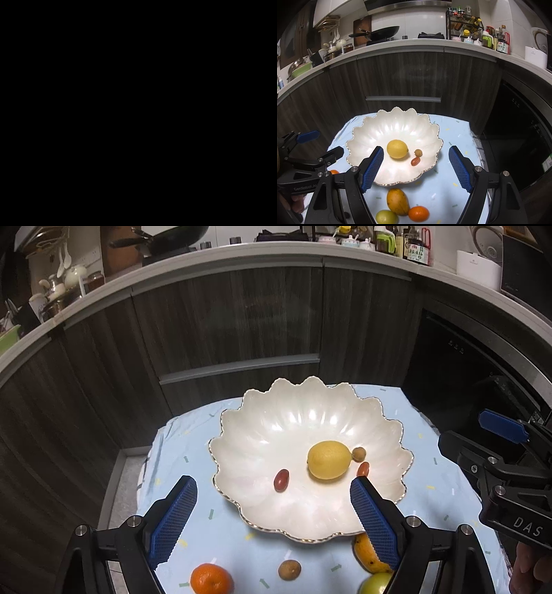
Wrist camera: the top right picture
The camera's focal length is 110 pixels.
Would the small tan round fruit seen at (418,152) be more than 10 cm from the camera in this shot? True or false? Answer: true
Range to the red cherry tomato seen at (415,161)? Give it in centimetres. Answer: 27.8 cm
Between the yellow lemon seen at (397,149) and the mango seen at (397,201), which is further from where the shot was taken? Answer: the yellow lemon
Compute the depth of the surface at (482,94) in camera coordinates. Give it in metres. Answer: 0.620 m
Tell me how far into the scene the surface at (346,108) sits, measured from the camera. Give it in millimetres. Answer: 875 mm
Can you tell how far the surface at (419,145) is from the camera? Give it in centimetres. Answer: 33.4 cm
